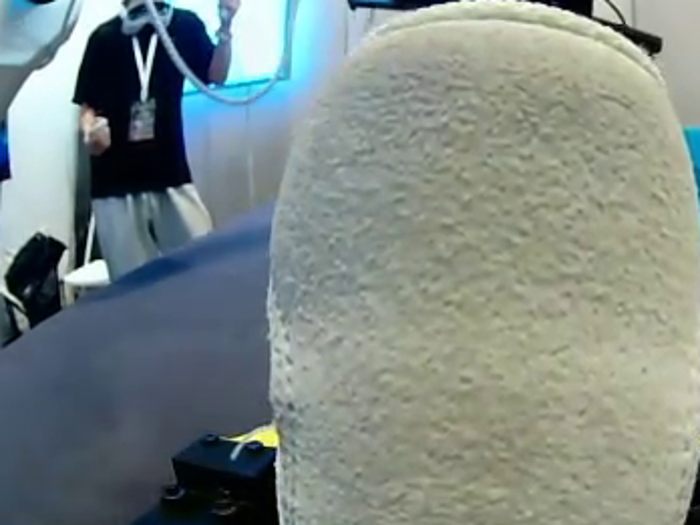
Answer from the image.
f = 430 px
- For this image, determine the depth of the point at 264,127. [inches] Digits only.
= 79.2
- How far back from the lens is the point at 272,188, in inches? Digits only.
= 81.7
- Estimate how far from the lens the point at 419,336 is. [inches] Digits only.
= 2.0
